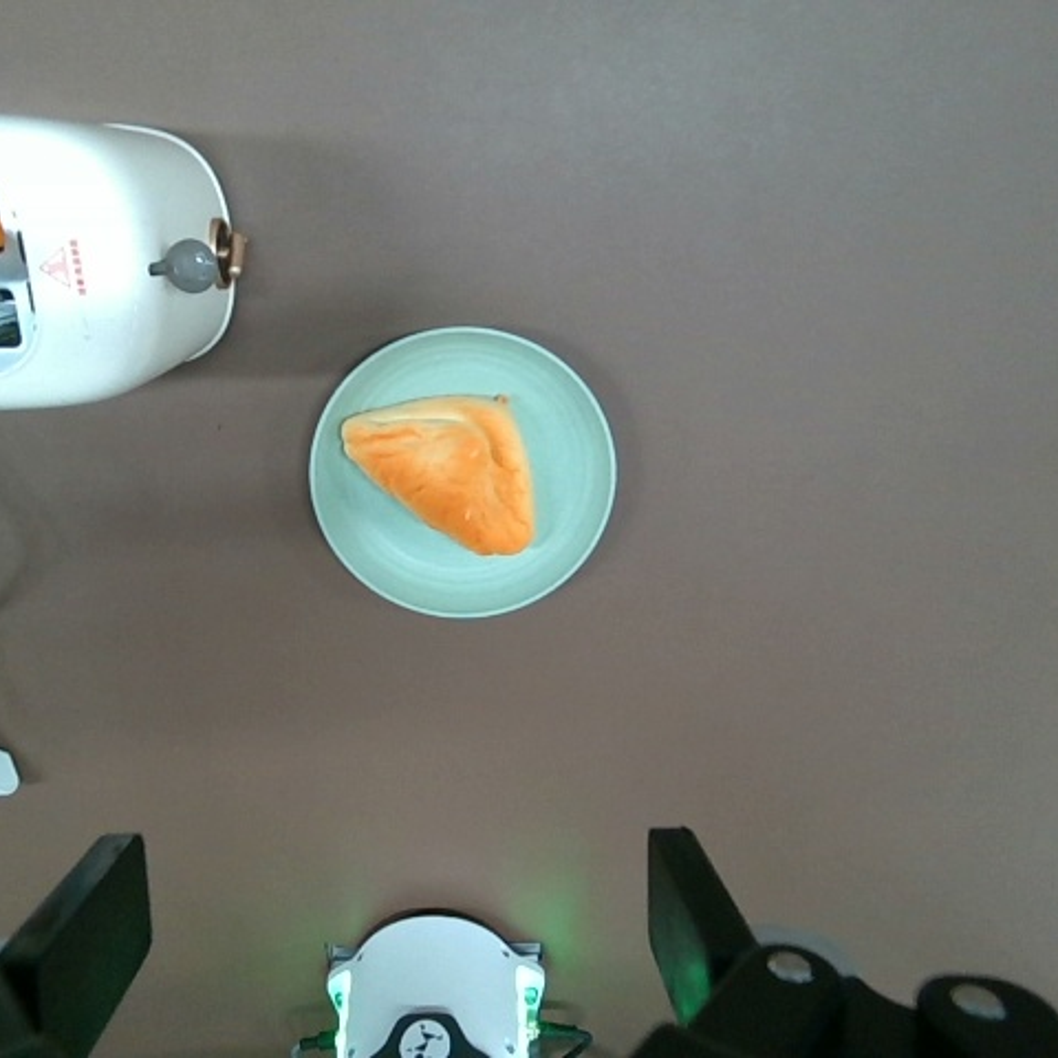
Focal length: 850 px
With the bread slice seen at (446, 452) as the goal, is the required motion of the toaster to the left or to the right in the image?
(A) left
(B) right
(B)
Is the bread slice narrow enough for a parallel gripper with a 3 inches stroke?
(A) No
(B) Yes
(A)
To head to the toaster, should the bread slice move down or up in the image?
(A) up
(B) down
(A)
